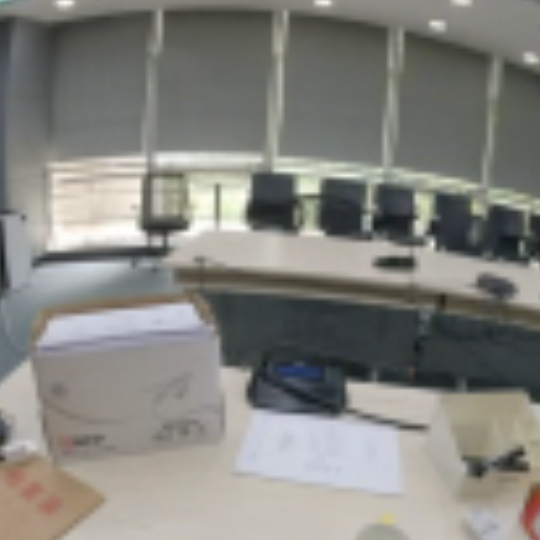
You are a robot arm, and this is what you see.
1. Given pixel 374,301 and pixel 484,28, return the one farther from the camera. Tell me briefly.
Pixel 484,28 is further.
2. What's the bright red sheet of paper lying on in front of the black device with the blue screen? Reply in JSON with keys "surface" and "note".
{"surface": "light-coloured table", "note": "the sheet is white, not red"}
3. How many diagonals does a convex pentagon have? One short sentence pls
A convex pentagon has five diagonals.
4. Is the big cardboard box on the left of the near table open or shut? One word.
Open
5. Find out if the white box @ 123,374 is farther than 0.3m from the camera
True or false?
true
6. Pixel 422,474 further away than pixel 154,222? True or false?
false
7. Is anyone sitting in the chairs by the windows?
No, they're all empty.
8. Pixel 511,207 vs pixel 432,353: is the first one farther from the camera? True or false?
true
